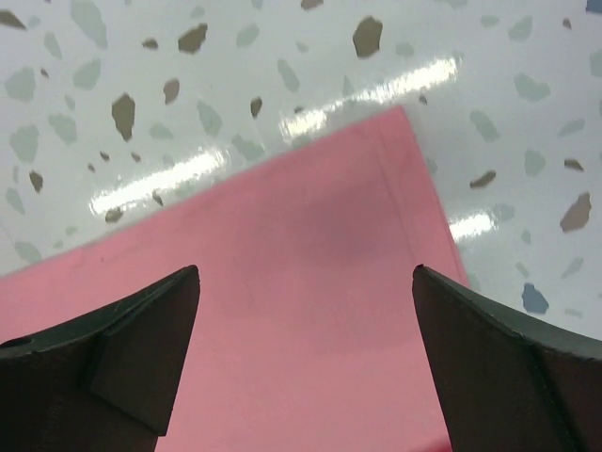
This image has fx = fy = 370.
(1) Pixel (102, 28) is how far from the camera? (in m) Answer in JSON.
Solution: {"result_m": 0.197}
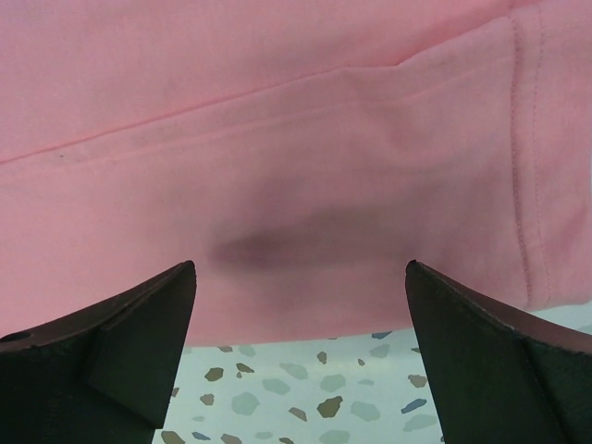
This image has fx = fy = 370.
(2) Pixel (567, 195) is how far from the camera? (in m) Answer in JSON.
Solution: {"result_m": 0.138}
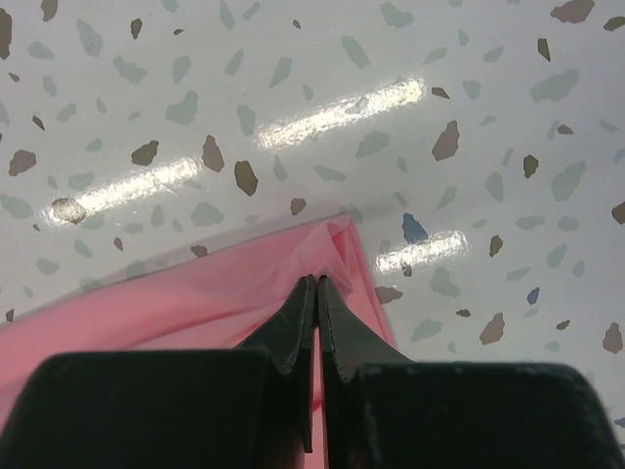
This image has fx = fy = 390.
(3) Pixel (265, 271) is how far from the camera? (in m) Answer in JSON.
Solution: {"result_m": 0.227}
